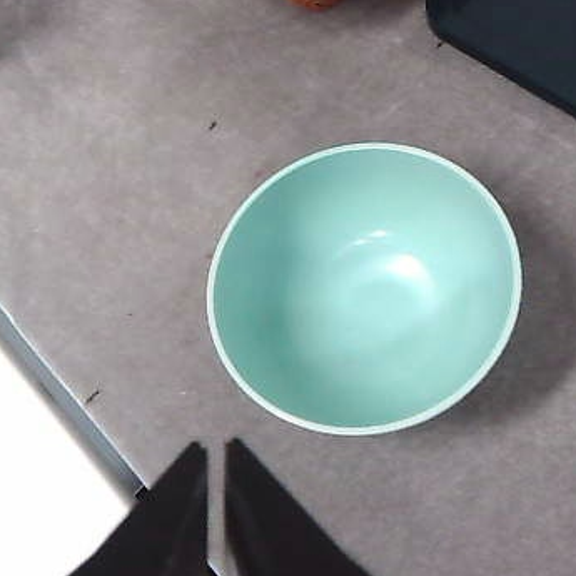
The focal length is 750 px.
[request] Set the gripper width for the bowl at pixel x=363, y=288: how wide is it?
[reply] 0.126 m
[request] What depth would a depth sensor at the camera report for the bowl at pixel x=363, y=288?
[reply] 0.343 m
